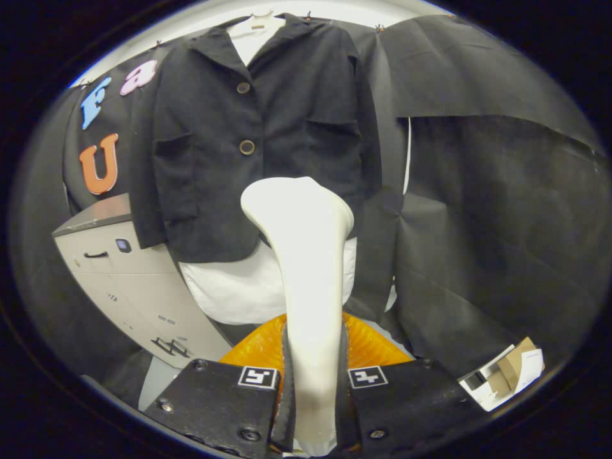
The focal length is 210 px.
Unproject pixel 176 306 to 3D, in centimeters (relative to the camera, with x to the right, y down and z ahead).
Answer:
(-32.0, 21.1, 39.2)

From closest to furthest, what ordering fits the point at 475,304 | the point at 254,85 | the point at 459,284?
the point at 254,85
the point at 475,304
the point at 459,284

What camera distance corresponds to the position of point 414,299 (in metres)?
0.719

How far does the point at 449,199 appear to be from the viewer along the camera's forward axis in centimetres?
59.0

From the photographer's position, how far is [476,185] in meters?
0.468

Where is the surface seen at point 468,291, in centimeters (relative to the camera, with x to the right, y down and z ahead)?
(53.7, 23.5, 49.2)

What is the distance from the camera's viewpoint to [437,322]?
0.582 m

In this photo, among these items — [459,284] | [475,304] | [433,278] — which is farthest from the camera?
[433,278]

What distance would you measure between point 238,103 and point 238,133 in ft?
0.178

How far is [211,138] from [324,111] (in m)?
0.166

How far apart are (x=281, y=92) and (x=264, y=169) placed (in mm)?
136

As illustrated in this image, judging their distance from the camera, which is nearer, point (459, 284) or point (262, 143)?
point (262, 143)

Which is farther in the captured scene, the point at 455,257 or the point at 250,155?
the point at 455,257

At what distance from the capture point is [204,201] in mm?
254

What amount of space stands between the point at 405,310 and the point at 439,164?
2.321ft

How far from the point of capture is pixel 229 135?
23.4 cm

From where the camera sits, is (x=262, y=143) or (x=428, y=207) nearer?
(x=262, y=143)

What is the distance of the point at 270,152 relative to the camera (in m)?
0.259

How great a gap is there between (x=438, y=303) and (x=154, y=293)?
0.903m

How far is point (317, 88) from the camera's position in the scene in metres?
0.233

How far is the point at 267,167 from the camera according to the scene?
0.269m

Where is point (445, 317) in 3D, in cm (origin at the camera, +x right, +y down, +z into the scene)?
(50.7, 37.1, 55.7)

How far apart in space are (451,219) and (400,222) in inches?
9.77
